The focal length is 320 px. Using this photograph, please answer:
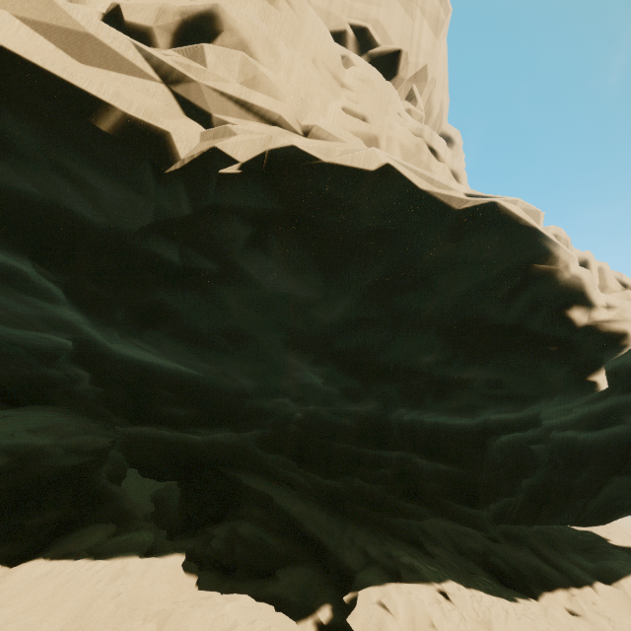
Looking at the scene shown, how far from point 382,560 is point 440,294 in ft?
27.7

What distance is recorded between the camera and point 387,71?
16562 mm

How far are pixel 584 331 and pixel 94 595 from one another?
9554mm

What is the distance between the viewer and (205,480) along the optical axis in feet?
43.8

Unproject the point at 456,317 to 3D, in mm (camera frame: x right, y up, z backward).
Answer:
(2817, -49, -6281)

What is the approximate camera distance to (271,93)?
5.42 meters

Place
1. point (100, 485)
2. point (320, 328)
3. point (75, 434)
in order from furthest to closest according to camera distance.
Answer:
point (75, 434), point (100, 485), point (320, 328)

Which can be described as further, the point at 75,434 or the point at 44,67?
the point at 75,434

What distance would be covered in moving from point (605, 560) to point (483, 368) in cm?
1310

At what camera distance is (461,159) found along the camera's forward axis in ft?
96.8

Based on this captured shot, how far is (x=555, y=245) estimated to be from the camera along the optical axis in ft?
17.5

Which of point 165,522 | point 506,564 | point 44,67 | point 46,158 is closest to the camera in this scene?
point 44,67

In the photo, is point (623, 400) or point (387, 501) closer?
point (623, 400)

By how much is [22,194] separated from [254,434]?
9.62 metres

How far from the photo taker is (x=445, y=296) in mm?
5961

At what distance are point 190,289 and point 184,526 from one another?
13040 mm

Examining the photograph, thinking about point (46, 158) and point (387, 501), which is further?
point (387, 501)

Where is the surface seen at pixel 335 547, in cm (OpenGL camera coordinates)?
(62, -717, -974)

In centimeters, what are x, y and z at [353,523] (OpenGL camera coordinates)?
(143, -781, -1188)

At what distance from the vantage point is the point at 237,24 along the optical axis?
5.52 meters

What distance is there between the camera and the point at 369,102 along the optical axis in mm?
9297

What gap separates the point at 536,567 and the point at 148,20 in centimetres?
1862

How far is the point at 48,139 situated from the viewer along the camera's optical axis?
13.9 ft
